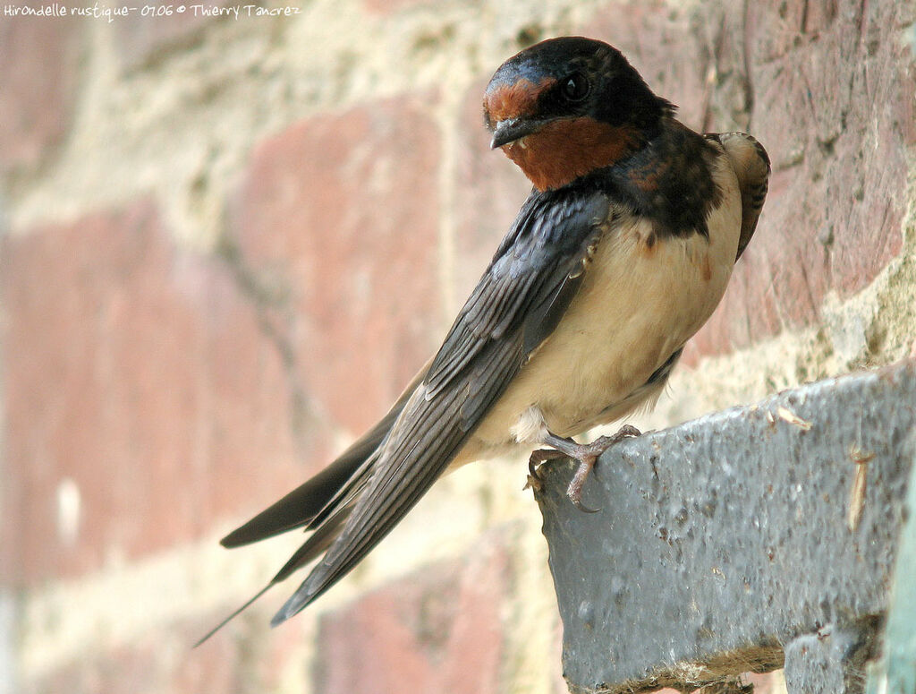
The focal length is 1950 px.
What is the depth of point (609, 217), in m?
0.371
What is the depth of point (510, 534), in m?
0.417
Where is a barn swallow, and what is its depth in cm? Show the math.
Location: (549, 298)
Edges: (206, 638), (682, 128)
Size in the image = sqrt((682 - 206)^2 + (638 - 128)^2) = 698 px
Real size ≈ 13.5 cm
Distance from the camera = focal length * real size / size in the image = 1950 * 13.5 / 698 = 37.7 cm
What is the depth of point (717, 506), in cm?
29.7
